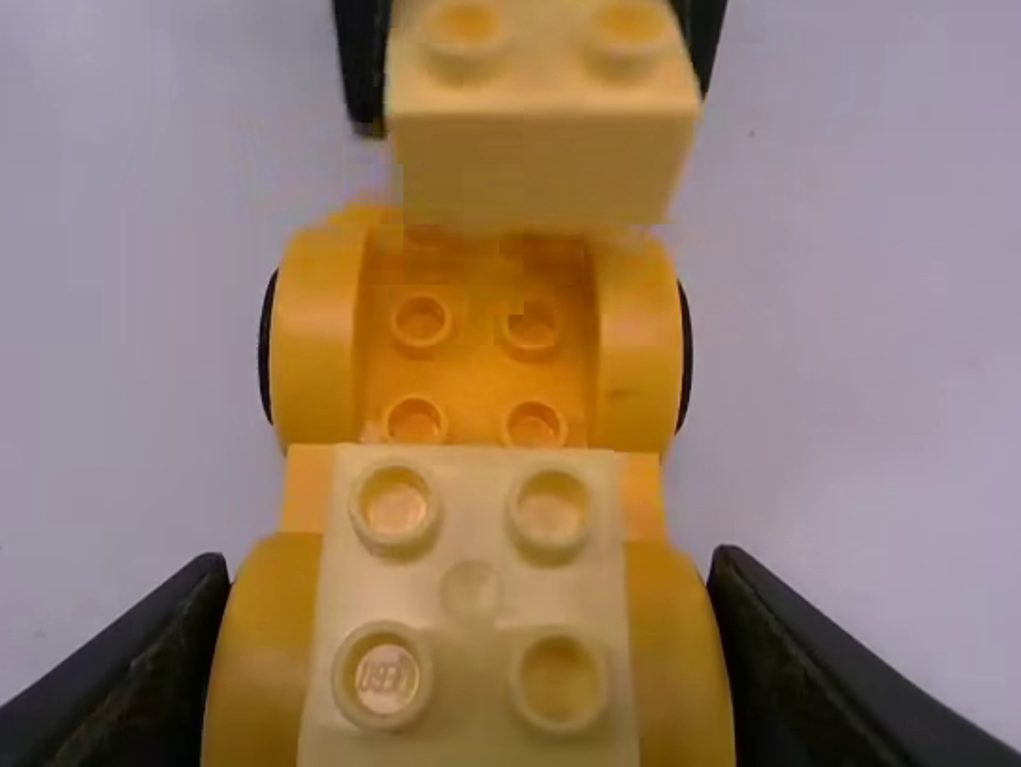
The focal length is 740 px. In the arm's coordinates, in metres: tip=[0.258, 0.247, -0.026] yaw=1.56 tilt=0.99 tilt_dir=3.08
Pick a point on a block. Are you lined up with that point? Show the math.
Block: pixel (545, 102)
Going straight down, the gripper lands at: (471, 594)
Gap right in the image ≈ 0.005 m
Gap up in the image ≈ 0.037 m
Image right, in the arm's axes = (cos(yaw), sin(yaw)) = (cos(1.56), sin(1.56)) = (0.011, 1.000)
Image up, in the arm's axes = (-sin(yaw), cos(yaw)) = (-1.000, 0.011)
Move = gap right · image right + gap up · image up = 0.005 · (0.011, 1.000) + 0.037 · (-1.000, 0.011) = (-0.037, 0.005) m
Target = tip + move = (0.258, 0.247) + (-0.037, 0.005) = (0.221, 0.252) m
Distance to move = √((-0.037)² + 0.005²) = 0.037 m
Lined up (within 0.02 m)? 0.037 ≥ 0.02, so no
